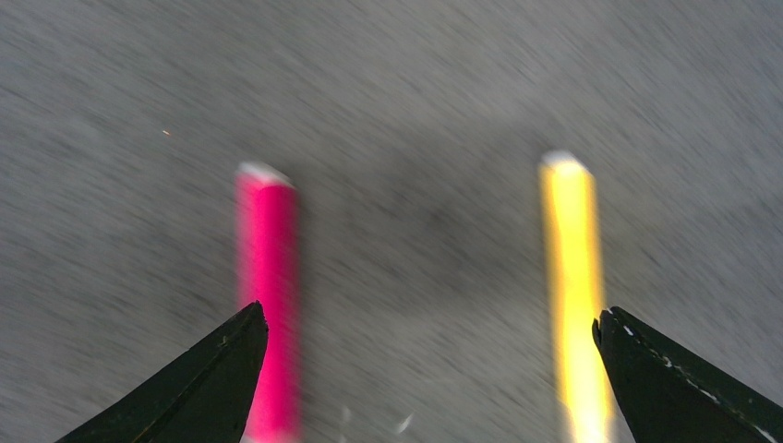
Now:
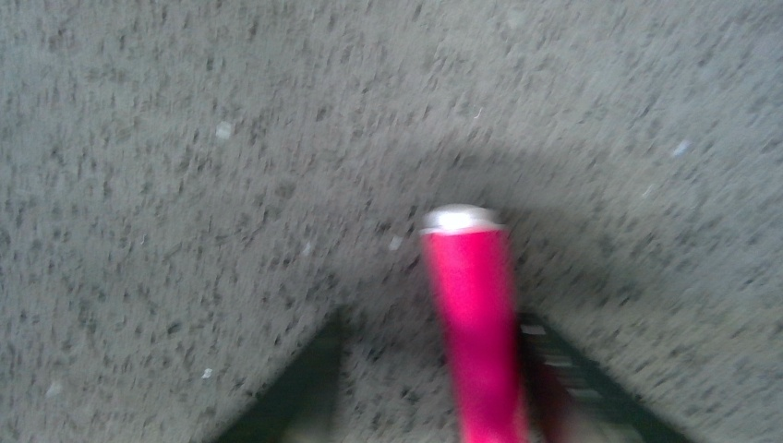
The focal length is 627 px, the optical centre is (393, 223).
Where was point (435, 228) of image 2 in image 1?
moved
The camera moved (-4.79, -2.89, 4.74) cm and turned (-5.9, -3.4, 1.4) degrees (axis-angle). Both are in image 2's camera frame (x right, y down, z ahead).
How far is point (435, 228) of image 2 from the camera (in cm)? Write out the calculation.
In image 1: it moved, so can't triangulate
Estimated depth ≈ 13.7 cm
